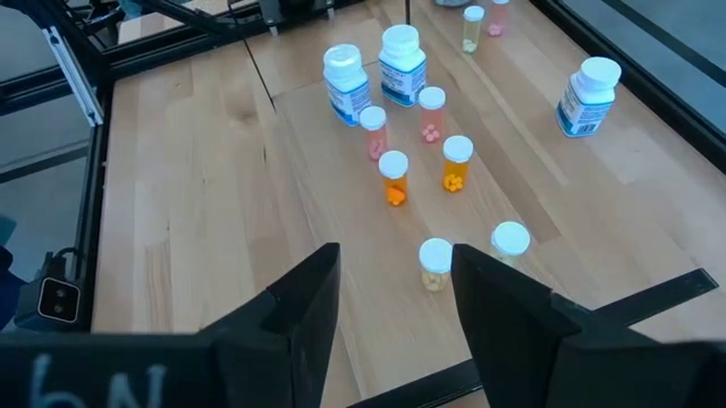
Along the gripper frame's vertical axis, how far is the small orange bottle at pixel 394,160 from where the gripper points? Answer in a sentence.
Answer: It's 26 mm down in the gripper's frame.
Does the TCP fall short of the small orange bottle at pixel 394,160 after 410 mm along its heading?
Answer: no
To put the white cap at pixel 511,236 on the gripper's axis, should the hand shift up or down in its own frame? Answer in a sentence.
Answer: You'd move down.
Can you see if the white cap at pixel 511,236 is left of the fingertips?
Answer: no
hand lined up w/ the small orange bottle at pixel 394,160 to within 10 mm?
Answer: no
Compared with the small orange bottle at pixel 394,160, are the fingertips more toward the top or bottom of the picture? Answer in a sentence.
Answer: The fingertips are nearer the bottom of the picture than the small orange bottle at pixel 394,160.
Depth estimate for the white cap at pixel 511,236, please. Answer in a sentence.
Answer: The depth is 282 mm.
